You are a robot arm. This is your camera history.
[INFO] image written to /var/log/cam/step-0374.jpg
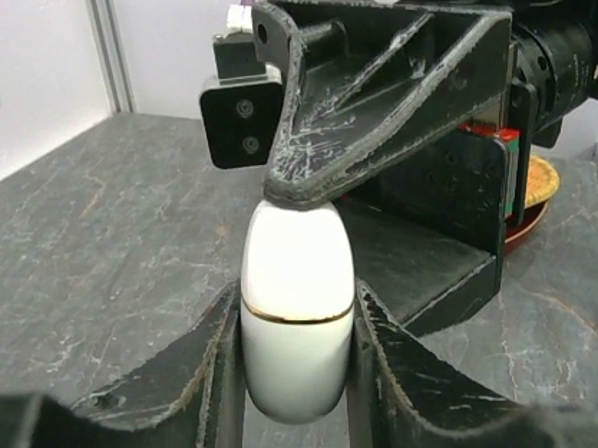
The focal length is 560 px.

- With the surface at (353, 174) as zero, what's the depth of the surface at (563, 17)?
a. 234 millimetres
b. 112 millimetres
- b
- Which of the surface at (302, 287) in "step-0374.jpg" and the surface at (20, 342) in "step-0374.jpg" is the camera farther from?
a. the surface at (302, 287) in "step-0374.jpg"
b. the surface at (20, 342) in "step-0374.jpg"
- b
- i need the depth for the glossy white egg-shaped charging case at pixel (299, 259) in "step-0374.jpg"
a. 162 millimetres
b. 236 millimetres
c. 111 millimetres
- c
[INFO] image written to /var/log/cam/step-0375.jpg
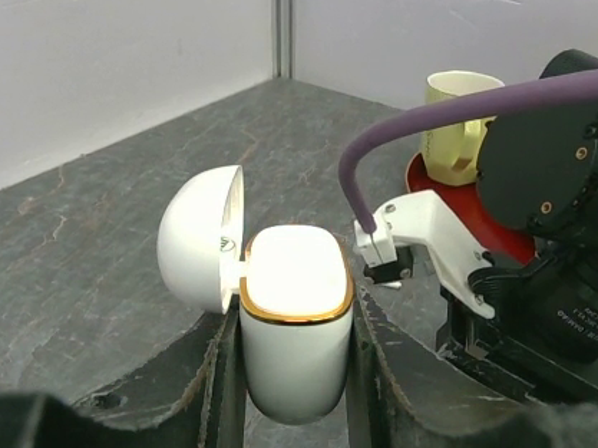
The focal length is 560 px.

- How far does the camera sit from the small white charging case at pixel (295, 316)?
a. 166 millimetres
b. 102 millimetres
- b
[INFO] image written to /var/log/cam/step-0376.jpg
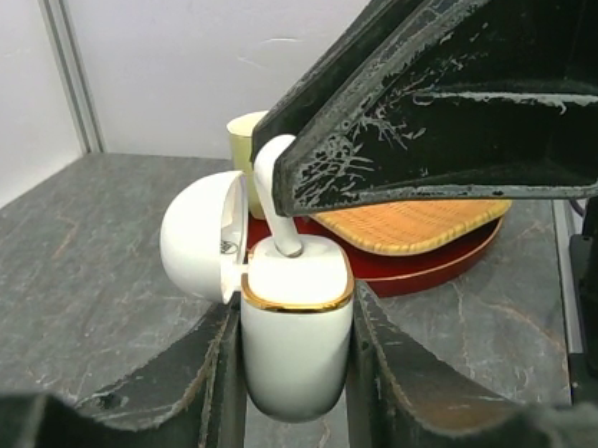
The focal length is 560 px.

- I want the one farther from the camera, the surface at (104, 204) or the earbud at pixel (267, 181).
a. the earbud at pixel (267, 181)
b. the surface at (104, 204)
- b
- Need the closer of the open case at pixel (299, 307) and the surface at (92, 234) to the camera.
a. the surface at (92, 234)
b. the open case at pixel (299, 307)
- b
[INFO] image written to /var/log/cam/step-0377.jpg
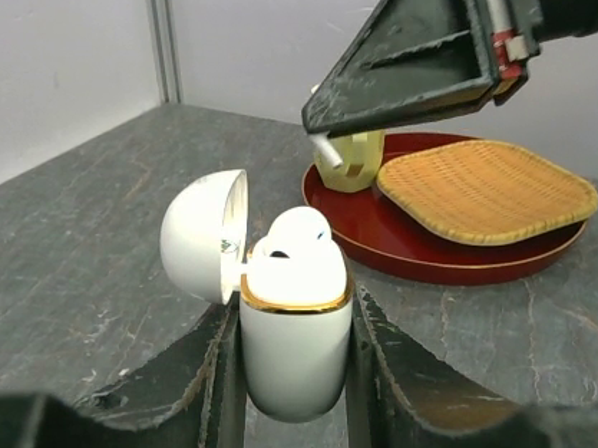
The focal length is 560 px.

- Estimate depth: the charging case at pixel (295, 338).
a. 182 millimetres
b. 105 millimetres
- b
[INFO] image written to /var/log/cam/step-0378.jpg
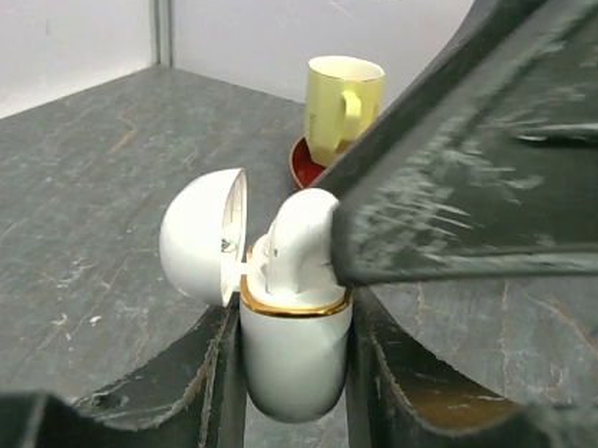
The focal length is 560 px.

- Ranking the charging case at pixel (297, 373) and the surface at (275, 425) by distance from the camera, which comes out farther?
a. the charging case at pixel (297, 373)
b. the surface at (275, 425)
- b
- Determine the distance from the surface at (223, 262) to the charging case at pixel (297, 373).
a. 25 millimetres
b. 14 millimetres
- a
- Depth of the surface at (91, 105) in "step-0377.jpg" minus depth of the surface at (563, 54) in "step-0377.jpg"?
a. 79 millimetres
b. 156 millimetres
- b
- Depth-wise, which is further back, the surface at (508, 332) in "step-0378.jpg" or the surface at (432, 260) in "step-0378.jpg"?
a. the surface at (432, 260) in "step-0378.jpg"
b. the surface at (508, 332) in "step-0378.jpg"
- b
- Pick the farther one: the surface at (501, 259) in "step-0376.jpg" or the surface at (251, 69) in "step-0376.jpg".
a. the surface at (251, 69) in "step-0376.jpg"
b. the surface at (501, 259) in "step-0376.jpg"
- a
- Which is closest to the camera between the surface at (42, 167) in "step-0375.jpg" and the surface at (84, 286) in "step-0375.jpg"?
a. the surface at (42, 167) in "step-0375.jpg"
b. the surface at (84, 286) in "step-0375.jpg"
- b
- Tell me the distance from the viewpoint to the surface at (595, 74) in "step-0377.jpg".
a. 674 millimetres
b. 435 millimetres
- a
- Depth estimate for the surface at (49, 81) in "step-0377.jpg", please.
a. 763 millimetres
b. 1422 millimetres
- a
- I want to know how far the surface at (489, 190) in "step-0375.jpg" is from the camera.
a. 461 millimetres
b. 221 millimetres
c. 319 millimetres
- b
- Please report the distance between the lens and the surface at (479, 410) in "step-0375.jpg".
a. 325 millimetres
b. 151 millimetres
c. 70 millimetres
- c
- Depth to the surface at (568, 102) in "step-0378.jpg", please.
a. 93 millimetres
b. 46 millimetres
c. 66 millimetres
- a
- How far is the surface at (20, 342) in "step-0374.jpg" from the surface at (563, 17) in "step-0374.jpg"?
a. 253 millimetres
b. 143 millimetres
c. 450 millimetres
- c
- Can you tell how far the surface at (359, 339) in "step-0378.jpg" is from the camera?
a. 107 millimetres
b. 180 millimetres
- a
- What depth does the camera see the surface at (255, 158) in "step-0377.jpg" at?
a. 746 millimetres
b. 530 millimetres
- a
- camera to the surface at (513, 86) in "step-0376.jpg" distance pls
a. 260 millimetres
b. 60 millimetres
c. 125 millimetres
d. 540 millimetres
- c
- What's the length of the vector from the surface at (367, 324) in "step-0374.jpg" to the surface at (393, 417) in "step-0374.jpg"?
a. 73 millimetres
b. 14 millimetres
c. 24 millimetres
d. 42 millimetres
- d
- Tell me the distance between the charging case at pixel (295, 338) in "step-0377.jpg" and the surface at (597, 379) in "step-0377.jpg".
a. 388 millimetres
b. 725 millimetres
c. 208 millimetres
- a
